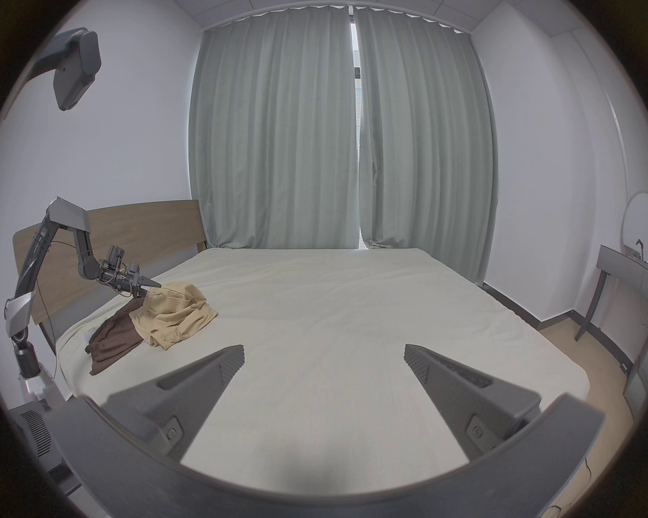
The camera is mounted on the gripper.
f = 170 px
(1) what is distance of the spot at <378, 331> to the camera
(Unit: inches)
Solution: ~19.6 in
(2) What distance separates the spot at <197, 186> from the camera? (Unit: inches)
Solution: ~50.9 in
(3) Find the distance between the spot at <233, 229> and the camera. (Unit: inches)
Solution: ~57.2 in
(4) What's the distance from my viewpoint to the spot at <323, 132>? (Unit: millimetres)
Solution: ~1178 mm
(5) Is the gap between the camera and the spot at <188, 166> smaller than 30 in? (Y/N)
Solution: N
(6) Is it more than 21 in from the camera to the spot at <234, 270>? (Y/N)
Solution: Y
